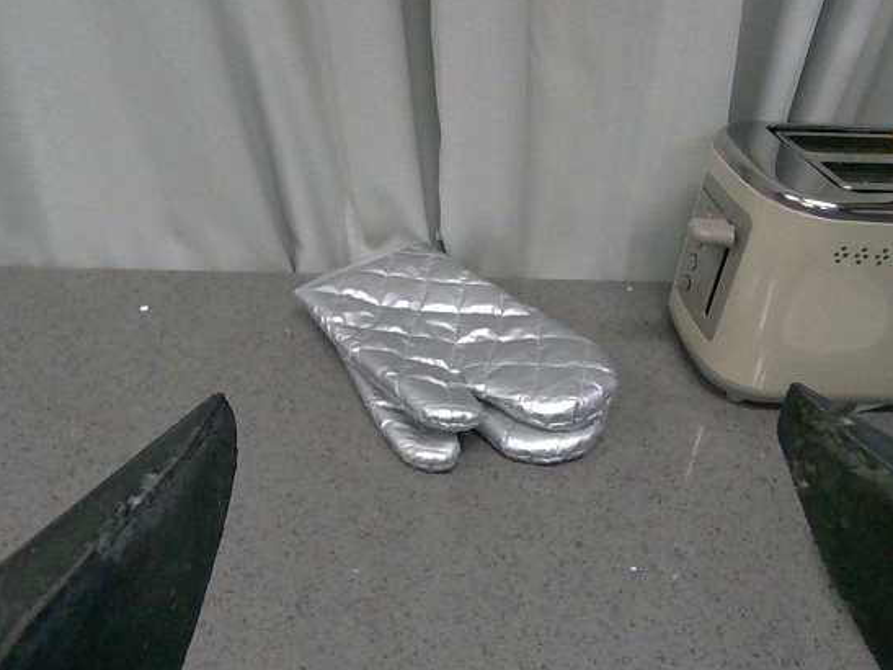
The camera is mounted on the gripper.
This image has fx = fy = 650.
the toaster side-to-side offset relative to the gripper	right 252 millimetres
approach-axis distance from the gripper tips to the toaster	310 millimetres
